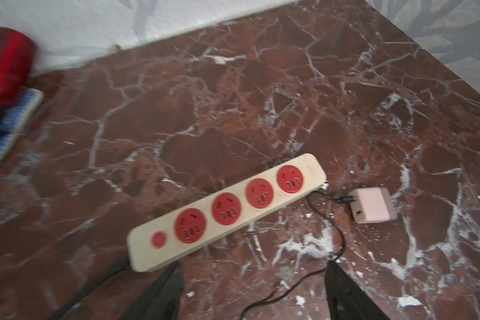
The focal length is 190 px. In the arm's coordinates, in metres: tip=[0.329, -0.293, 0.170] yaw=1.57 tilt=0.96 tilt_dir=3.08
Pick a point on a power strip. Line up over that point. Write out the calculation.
Power strip: pixel (167, 238)
Where the gripper would land: (241, 271)
Error right in the picture ~ -0.084 m
Error up in the picture ~ 0.031 m
Picture right, in the arm's axes = (cos(yaw), sin(yaw)) = (cos(1.57), sin(1.57)) = (0.001, 1.000)
Picture up, in the arm's axes = (-sin(yaw), cos(yaw)) = (-1.000, 0.001)
Move = error right * picture right + error up * picture up = -0.084 * (0.001, 1.000) + 0.031 * (-1.000, 0.001) = (-0.031, -0.084) m
New position = tip + move = (0.329, -0.293) + (-0.031, -0.084) = (0.298, -0.377) m
Length of the move = sqrt((-0.031)**2 + (-0.084)**2) = 0.090 m
Already lined up (within 0.02 m)? 0.090 >= 0.02, so no
